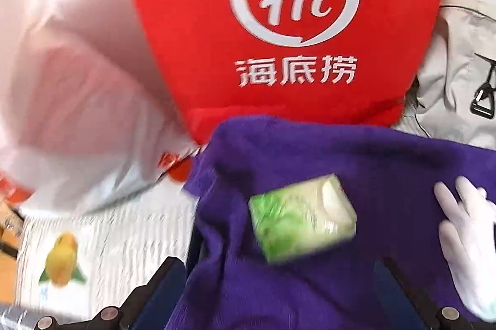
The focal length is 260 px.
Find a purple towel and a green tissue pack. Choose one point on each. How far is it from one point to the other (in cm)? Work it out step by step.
Purple towel: at (308, 321), depth ≈ 17.4 cm
Green tissue pack: at (299, 219), depth ≈ 19.0 cm
Gap across the image ≈ 7.6 cm
Depth gap = 19.0 - 17.4 = 1.6 cm
Straight-line distance = √(gap across the image² + depth gap²) = √(7.6² + 1.6²) = 7.8 cm
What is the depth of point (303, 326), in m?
0.172
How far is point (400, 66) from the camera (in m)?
0.184
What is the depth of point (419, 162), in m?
0.235
